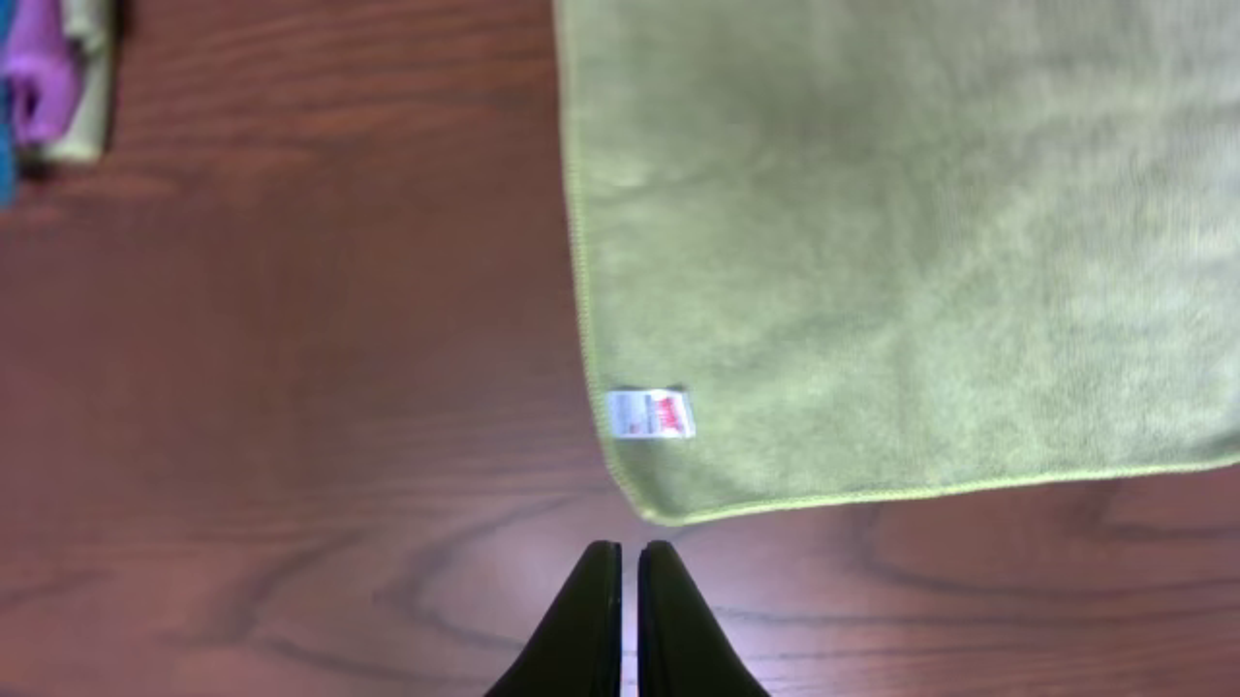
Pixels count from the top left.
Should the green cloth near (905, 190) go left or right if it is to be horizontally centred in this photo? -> left
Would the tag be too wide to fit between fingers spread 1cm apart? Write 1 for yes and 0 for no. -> 1
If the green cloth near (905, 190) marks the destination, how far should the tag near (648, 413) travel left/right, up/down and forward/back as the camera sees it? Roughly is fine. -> right 11cm / up 10cm / back 1cm
